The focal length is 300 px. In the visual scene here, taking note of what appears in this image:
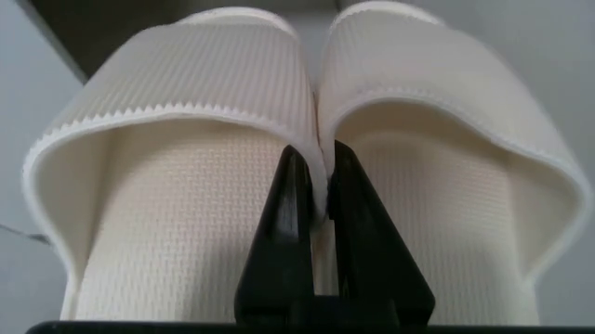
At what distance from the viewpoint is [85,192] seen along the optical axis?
0.156 meters

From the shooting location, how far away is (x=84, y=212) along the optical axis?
0.525ft

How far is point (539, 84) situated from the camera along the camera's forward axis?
32.5 centimetres

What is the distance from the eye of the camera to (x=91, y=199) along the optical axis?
0.162m

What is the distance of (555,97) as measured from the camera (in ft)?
1.116

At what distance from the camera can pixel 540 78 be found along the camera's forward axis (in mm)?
319

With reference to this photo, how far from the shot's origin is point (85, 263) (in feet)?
0.494

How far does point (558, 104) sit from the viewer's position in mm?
345

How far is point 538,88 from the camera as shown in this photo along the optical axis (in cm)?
32.7
